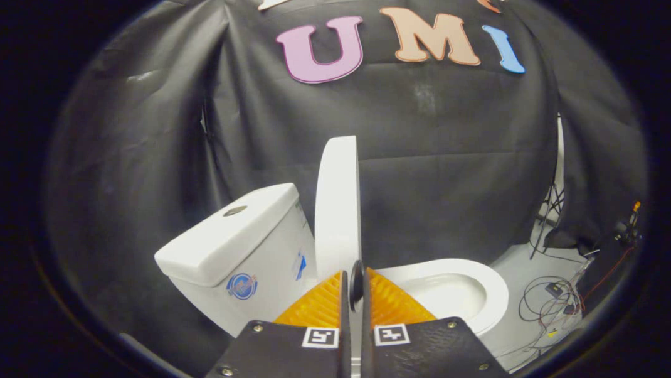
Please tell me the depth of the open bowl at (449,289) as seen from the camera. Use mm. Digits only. 433
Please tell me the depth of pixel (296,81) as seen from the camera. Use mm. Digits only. 646
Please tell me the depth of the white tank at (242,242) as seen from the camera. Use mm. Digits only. 247
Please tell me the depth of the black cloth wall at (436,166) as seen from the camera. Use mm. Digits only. 660
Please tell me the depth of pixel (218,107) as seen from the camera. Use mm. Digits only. 588
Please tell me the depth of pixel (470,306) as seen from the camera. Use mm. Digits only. 342
